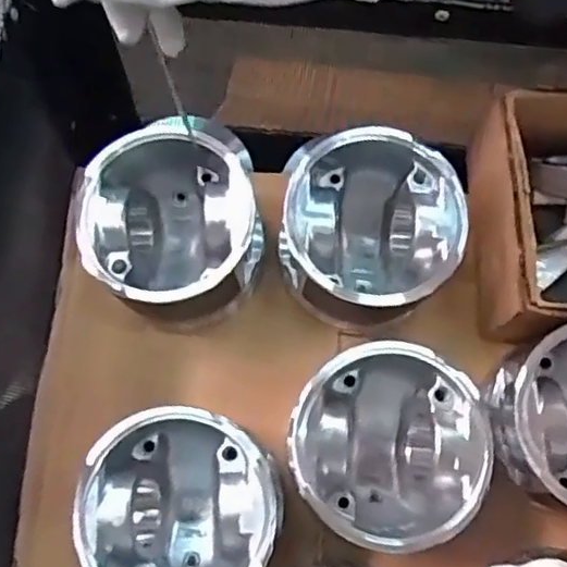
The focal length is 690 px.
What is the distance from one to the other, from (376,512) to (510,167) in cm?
23.0

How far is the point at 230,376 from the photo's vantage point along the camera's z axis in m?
0.487

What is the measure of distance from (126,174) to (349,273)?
0.164 metres

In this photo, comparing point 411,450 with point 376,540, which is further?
point 411,450

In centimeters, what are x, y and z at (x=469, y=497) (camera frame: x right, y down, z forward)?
(10.3, 11.8, 38.2)

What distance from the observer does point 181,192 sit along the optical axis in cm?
48.2

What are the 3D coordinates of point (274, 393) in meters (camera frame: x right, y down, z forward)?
(-0.006, 0.077, 0.483)

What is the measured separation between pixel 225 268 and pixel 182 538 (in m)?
0.170

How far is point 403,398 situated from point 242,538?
13.3 cm

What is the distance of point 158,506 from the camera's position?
414 mm

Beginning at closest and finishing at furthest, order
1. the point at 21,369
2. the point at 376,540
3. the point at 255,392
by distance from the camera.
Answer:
the point at 376,540 → the point at 255,392 → the point at 21,369

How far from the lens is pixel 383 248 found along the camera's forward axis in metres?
0.478

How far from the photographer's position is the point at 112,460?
405mm

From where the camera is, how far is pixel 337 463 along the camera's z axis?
1.288ft

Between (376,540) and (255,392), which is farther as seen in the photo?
(255,392)

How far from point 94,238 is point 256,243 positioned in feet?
0.349

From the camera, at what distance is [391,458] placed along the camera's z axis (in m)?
0.442

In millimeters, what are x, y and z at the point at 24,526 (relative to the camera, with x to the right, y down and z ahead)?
(-174, 163, 464)

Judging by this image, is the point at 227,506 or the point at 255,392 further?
the point at 255,392

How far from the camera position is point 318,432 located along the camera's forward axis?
38.8cm

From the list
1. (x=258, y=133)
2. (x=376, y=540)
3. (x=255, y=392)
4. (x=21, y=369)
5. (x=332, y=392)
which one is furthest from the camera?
(x=21, y=369)

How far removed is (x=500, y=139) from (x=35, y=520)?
1.320ft

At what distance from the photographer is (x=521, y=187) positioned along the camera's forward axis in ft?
1.390
